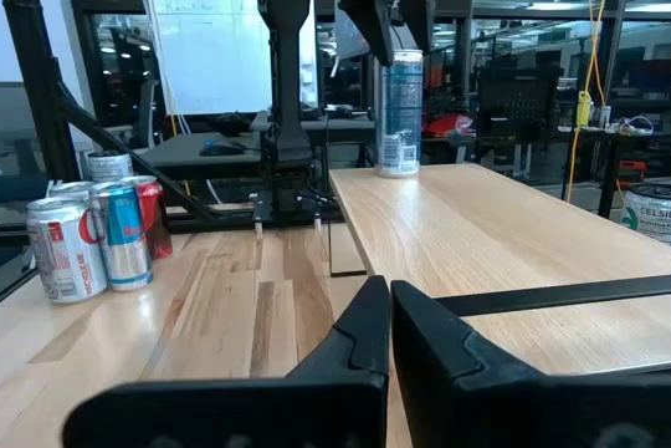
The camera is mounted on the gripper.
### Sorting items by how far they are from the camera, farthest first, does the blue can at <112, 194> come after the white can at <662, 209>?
no

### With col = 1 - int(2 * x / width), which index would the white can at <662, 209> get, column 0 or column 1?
column 0

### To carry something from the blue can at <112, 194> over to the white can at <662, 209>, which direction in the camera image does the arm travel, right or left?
right

